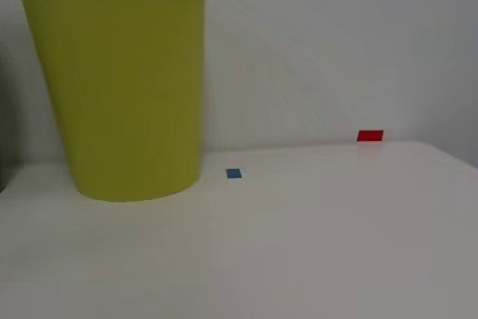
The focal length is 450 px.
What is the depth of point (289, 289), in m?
0.360
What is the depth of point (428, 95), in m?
0.711
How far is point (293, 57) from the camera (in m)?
0.651
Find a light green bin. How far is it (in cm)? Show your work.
Location: (120, 94)
Edge pixels: (49, 91), (202, 91)
Size in pixels = 202 - 49 = 153 px
Physical size ≈ 16.8 cm
Depth = focal length * physical size / size in pixels = 450 * 16.8 / 153 = 49.4 cm
